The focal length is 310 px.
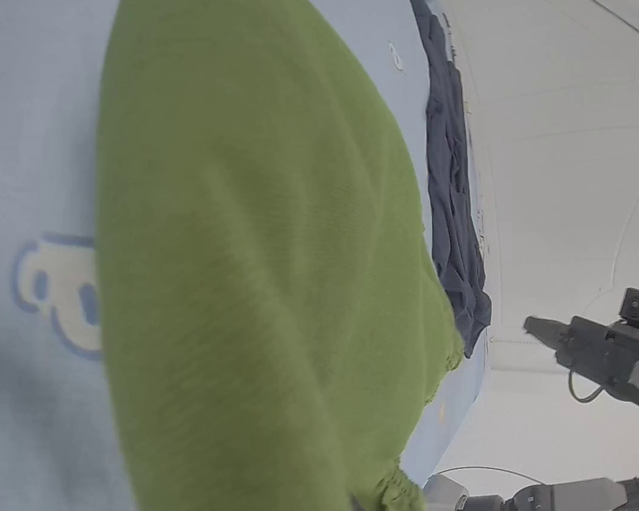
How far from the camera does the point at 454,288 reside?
0.41 meters

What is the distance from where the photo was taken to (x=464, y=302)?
41.1 centimetres

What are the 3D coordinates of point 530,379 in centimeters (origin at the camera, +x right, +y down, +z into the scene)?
(56.2, 30.5, 69.5)

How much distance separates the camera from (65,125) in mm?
81

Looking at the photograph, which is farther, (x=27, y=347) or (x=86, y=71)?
(x=86, y=71)

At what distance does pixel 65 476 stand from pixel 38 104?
0.12 m

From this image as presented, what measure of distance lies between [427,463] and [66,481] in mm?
429

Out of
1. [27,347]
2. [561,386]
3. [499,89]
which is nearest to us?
[27,347]

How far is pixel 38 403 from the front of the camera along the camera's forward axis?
65 mm

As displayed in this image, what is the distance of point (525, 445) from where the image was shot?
65.2 centimetres

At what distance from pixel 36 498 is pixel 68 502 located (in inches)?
0.45

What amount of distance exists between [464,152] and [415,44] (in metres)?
0.24

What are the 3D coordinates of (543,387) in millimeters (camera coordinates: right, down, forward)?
(589, 319, 671)

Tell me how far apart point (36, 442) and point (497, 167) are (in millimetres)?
988

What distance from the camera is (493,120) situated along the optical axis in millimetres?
812

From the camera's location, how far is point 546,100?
0.72 m

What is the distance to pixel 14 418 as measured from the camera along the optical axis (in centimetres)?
5.8

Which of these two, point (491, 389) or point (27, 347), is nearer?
point (27, 347)

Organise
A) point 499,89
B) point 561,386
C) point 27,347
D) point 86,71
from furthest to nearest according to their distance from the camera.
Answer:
1. point 499,89
2. point 561,386
3. point 86,71
4. point 27,347

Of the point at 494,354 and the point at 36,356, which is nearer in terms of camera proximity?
the point at 36,356

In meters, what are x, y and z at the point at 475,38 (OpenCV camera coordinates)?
(0.495, -0.690, 0.843)

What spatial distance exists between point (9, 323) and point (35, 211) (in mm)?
35

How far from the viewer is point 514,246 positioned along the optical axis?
0.77 metres
